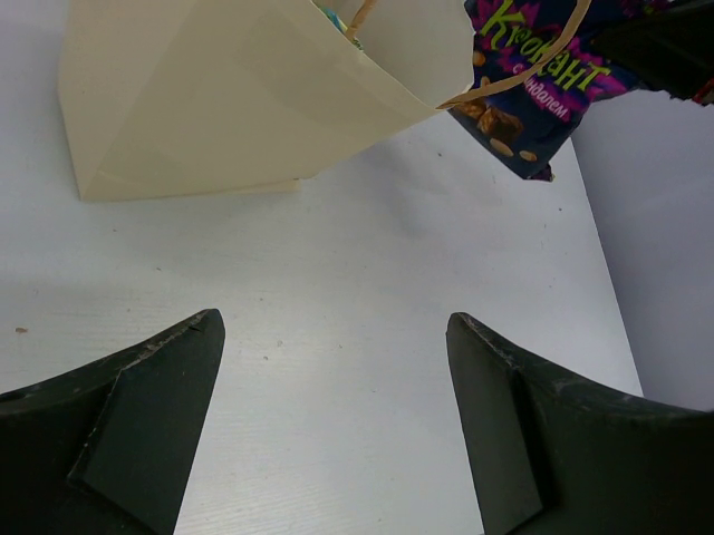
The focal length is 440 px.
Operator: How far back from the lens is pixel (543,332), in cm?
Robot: 63.2 centimeters
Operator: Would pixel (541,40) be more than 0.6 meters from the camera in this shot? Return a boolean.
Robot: false
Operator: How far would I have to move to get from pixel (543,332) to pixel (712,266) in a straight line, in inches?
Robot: 13.1 inches
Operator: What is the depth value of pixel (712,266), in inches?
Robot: 27.8 inches
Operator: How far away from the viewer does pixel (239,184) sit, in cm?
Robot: 40.2 centimeters
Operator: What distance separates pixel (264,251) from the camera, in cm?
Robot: 43.5 centimeters
